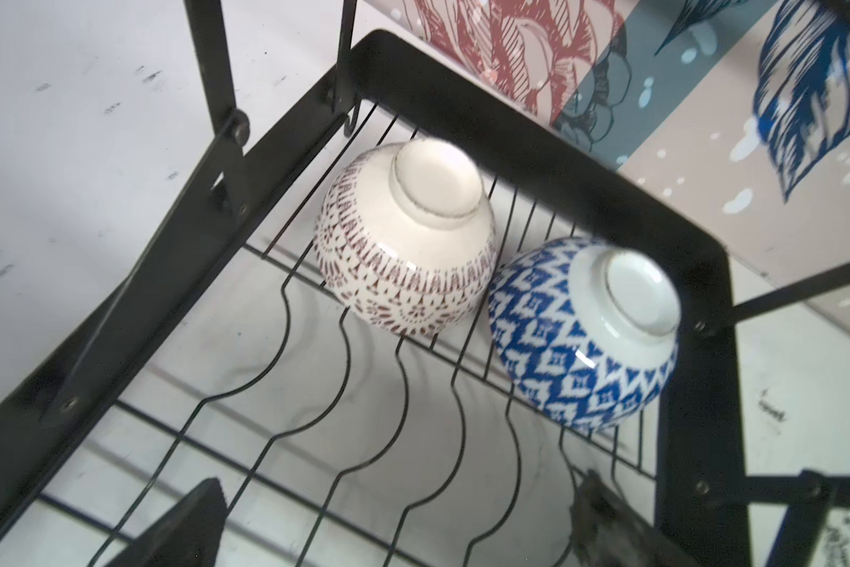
(1) how much further forward from the gripper tips to the blue-patterned bowl seen at (582, 301)
Solution: approximately 10.2 cm
(2) I'm aiming for the blue-patterned bowl seen at (582, 301): left or right from here?
Solution: right
